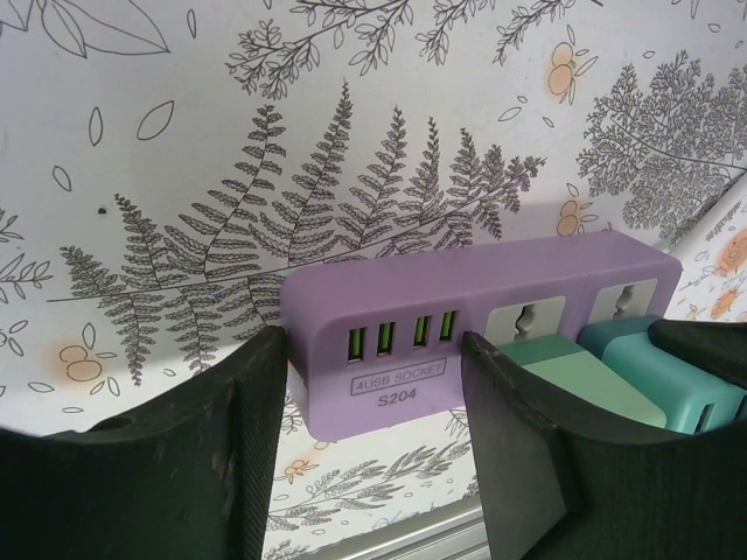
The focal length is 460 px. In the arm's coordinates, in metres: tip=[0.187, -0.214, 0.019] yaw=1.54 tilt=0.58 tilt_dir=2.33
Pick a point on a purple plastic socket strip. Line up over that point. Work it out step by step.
Purple plastic socket strip: at (385, 397)
Going straight down, the gripper lands at: (372, 338)
Error right in the picture ≈ -0.001 m
Error up in the picture ≈ -0.016 m
Picture right, in the arm's axes = (cos(yaw), sin(yaw)) = (cos(1.54), sin(1.54)) = (0.031, 1.000)
Picture up, in the arm's axes = (-sin(yaw), cos(yaw)) = (-1.000, 0.031)
Move = error right × picture right + error up × picture up = -0.001 × (0.031, 1.000) + (-0.016) × (-1.000, 0.031) = (0.016, -0.001) m
New position = tip + move = (0.187, -0.214) + (0.016, -0.001) = (0.203, -0.215) m
Length of the move = √(0.016² + (-0.001)²) = 0.016 m
Already lined up (within 0.02 m)? 0.016 < 0.02, so yes
